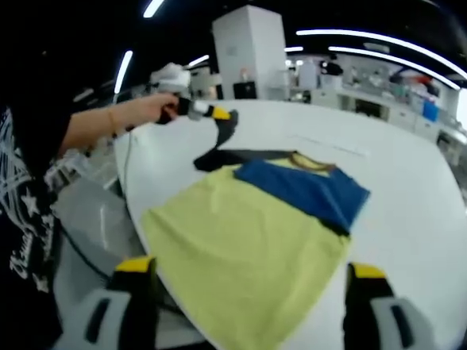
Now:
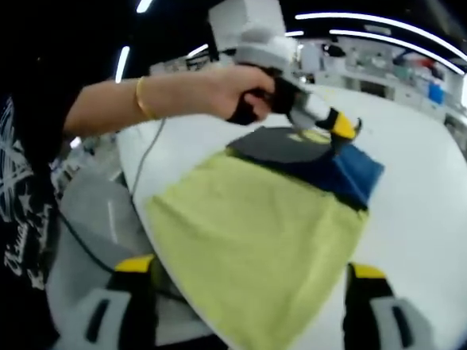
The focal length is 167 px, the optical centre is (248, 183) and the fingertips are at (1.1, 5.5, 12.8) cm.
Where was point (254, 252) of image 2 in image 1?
[243, 268]
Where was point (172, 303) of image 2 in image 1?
[167, 313]
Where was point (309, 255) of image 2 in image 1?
[293, 273]
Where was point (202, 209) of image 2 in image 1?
[195, 225]
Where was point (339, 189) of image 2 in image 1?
[323, 214]
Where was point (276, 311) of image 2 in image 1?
[262, 322]
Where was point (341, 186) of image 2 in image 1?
[325, 212]
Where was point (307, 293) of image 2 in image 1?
[291, 307]
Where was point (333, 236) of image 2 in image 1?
[316, 258]
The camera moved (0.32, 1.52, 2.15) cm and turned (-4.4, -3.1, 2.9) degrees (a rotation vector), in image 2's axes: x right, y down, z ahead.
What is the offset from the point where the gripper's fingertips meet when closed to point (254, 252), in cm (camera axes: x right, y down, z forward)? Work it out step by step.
Match in image 1: (243, 268)
Lens distortion: small
Without the rotation = (243, 268) rotated by (4.4, 3.1, -2.9) degrees = (256, 252)
Shift in x = 256 - 254 = 2 px, too small to triangulate
Estimated depth ≈ 20.3 cm
Right of the camera ≈ 0.8 cm
Down from the camera ≈ 8.9 cm
Offset = (right, down, depth) - fingertips = (0.8, 8.9, 20.3) - (1.1, 5.5, 12.8) = (-0.3, 3.4, 7.5) cm
Between the fingers? no
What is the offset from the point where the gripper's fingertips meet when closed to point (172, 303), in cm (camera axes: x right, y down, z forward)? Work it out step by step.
Match in image 1: (167, 313)
Lens distortion: too large to triangulate
Estimated depth ≈ 15.1 cm
Right of the camera ≈ -9.3 cm
Down from the camera ≈ 14.8 cm
Offset = (right, down, depth) - fingertips = (-9.3, 14.8, 15.1) - (1.1, 5.5, 12.8) = (-10.4, 9.3, 2.3) cm
Between the fingers? no
